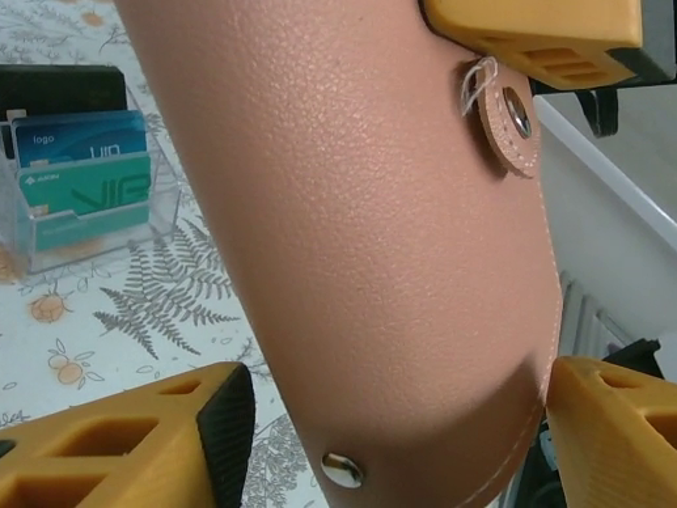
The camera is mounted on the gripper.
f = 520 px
Would a small pan to the left move the credit card near (46, 140) closer to the edge of the picture?
A) yes
B) no
B)
If you cut the photo in half but wanted to keep the part of the card holder near (43, 238), which half would you keep, left or right?
A) left
B) right
A)
